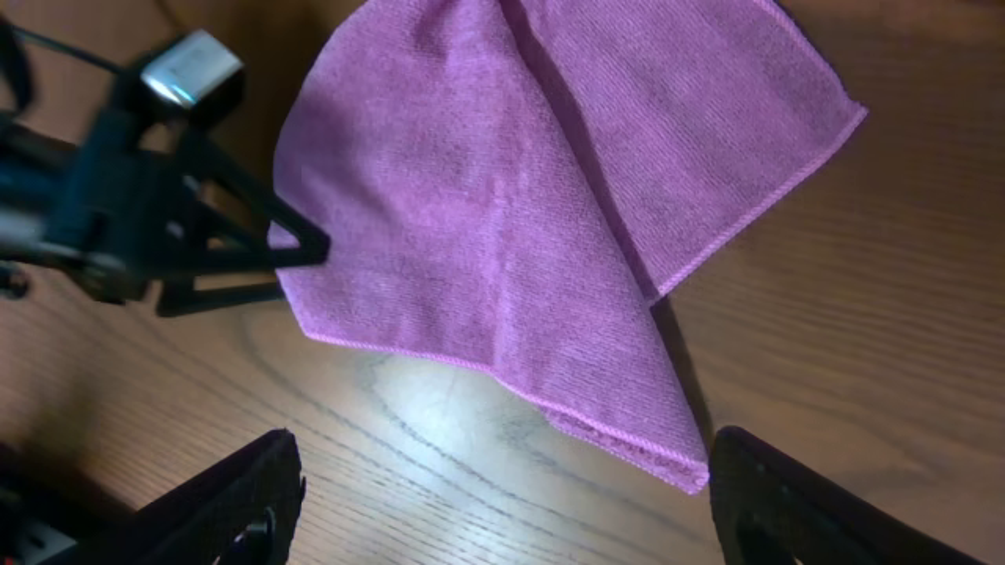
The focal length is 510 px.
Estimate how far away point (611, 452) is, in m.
0.249
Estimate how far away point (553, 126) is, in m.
0.240
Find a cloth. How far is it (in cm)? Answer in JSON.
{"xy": [518, 189], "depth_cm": 24.6}
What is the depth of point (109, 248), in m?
0.194
